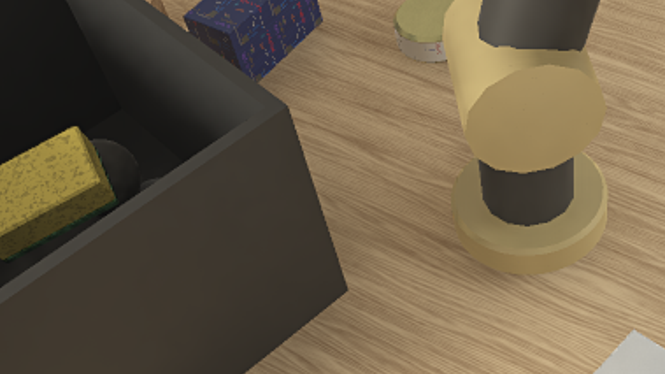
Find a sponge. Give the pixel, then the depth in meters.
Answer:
(39, 195), 0.772 meters

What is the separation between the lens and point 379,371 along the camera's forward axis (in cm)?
77.4

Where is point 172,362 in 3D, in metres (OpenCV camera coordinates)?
(-0.121, 0.135, 0.736)

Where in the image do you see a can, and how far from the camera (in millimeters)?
(423, 25), 1007 millimeters

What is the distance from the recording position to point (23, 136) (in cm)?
100.3

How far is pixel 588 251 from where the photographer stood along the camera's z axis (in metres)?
0.81

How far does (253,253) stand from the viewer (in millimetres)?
733

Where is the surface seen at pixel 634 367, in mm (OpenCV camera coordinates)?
(209, 125, 636)

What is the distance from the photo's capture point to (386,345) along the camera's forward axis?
790 millimetres

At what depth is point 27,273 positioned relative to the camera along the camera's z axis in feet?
2.04

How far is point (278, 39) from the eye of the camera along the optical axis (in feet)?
3.45

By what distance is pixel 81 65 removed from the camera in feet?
3.30

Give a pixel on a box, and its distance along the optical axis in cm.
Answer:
(258,13), 101.3 cm
